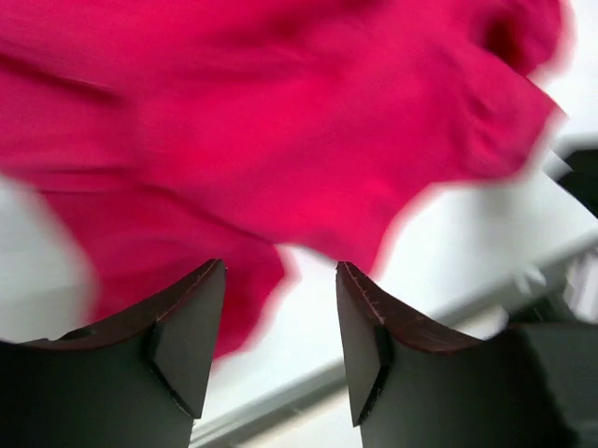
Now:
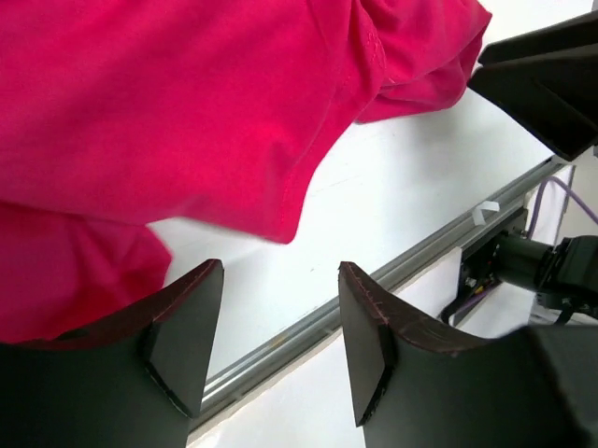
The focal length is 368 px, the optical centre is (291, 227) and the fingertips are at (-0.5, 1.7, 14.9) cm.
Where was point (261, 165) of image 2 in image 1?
[361, 209]
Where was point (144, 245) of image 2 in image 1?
[268, 259]
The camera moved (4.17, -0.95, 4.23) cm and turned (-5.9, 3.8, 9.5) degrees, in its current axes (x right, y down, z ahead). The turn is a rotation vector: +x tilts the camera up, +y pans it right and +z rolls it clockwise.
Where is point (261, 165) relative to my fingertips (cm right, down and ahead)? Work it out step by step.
Match in image 1: (361, 209)
Lens distortion: small
Without the rotation = (361, 209) rotated by (5.9, -3.8, -9.5) degrees = (330, 162)
Disparity in x = 330 - 261 = 69 px
Pixels from centre = 330 - 291 = 39 px
Depth = (focal length × move right - pixels from centre × move ahead) / disparity = (368 × 4.17 - 39 × 4.23) / 69 = (1534.56 - 164.97) / 69 = 1369.59 / 69 = 19.8 cm
Right of the camera = (x - centre x) × depth / focal length = (261 - 291) × 19.8 / 368 = -1.6 cm
Down from the camera = (y - centre y) × depth / focal length = (165 - 227) × 19.8 / 368 = -3.3 cm
From the fingertips = (right, down, depth) - fingertips = (-1.6, -3.3, 19.8) - (-0.5, 1.7, 14.9) = (-1.1, -5.0, 4.9) cm
Would the fingertips close on that exact spot? no
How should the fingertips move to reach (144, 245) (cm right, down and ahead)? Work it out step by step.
Match in image 1: (268, 259)
Lens distortion: small
Without the rotation = (268, 259) rotated by (5.9, -3.8, -9.5) degrees = (246, 227)
Disparity in x = 246 - 144 = 102 px
Pixels from centre = 246 - 291 = -45 px
Depth = (focal length × move right - pixels from centre × move ahead) / disparity = (368 × 4.17 - (-45) × 4.23) / 102 = (1534.56 - (-190.35)) / 102 = 1724.91 / 102 = 16.9 cm
Right of the camera = (x - centre x) × depth / focal length = (144 - 291) × 16.9 / 368 = -6.8 cm
Down from the camera = (y - centre y) × depth / focal length = (245 - 227) × 16.9 / 368 = 0.8 cm
From the fingertips = (right, down, depth) - fingertips = (-6.8, 0.8, 16.9) - (-0.5, 1.7, 14.9) = (-6.3, -0.9, 2.0) cm
Would the fingertips close on that exact spot? no
